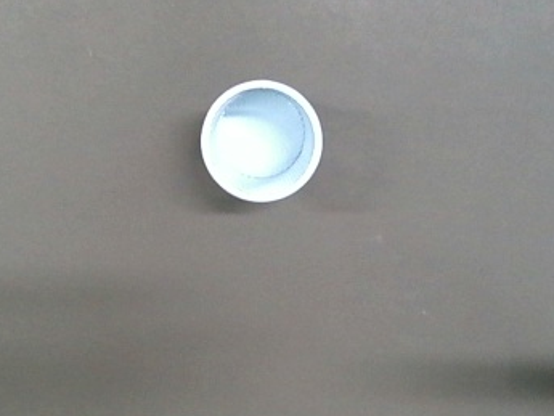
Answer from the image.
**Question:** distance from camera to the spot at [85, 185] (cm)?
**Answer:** About 56.9 cm.

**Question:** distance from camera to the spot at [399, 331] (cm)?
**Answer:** About 60.6 cm.

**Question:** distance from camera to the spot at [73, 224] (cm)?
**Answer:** About 57.5 cm.

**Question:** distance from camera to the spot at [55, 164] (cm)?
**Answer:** About 56.4 cm.

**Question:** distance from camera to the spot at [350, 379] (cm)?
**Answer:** About 61.3 cm.

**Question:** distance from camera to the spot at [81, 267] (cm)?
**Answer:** About 58.2 cm.

